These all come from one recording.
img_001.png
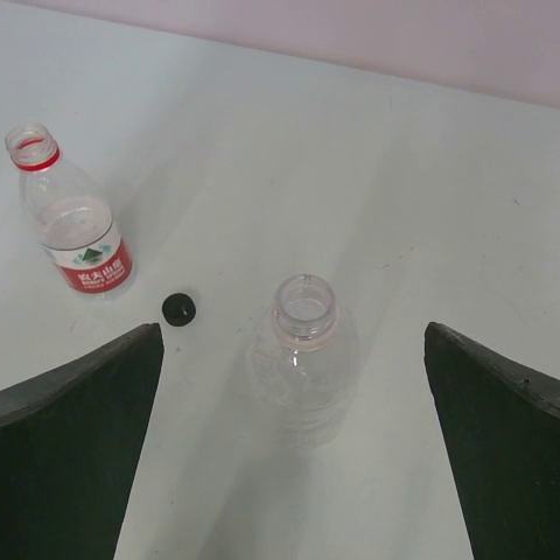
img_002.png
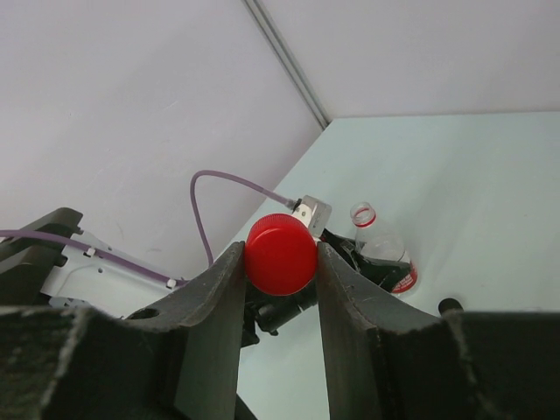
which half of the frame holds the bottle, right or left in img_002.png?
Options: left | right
right
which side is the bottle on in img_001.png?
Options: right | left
left
